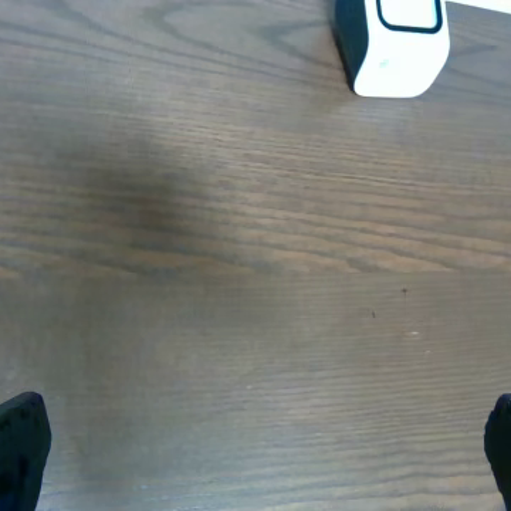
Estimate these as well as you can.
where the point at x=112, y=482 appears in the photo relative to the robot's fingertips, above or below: Below.
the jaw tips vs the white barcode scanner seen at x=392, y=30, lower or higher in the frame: Lower.
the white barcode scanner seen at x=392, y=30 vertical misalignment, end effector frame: Up by 7.3 cm.
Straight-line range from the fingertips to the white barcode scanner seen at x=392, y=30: 40.3 cm.
